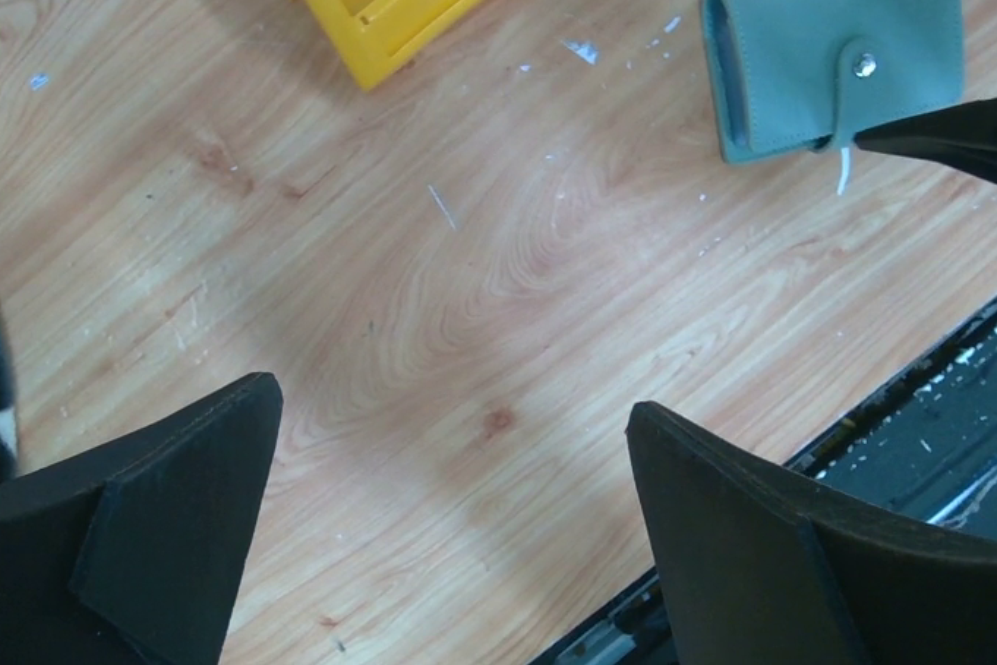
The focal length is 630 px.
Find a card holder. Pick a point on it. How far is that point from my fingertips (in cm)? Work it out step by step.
Where the fingertips would meet: pixel (443, 404), depth ≈ 14.9 cm
Card holder: pixel (833, 40), depth ≈ 26.6 cm
Ahead = object depth − fingertip depth = 26.6 − 14.9 = 11.7 cm
Right of the fingertips ≈ 16.6 cm
Down from the fingertips ≈ -14.0 cm
Distance = √(ahead² + right² + down²) = √(11.7² + 16.6² + (-14.0)²) = 24.7 cm
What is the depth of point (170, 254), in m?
0.27
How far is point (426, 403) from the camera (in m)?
0.30
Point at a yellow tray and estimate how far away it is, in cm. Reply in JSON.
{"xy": [385, 8], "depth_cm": 22.6}
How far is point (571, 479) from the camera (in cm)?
31.2
